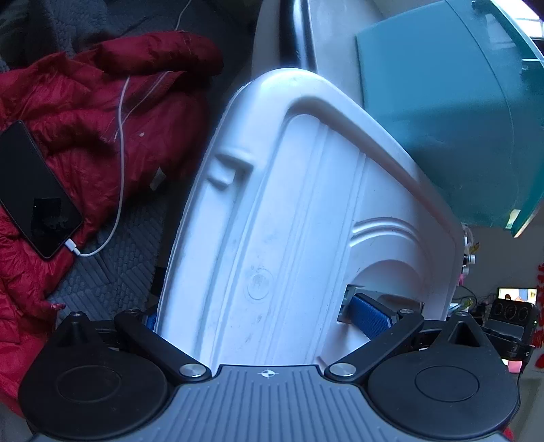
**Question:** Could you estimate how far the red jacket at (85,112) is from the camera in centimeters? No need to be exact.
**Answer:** Looks like 23 centimetres.

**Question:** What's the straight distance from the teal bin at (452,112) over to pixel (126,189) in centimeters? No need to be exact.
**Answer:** ~36 centimetres

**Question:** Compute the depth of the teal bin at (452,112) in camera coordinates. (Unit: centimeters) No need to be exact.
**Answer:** It's 14 centimetres away.

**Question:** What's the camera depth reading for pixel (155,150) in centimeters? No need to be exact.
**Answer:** Approximately 31 centimetres.

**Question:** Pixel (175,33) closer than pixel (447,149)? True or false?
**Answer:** false

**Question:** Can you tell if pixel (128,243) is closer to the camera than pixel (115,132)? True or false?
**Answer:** false

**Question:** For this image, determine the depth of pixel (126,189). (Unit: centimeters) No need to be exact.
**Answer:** Its depth is about 29 centimetres.

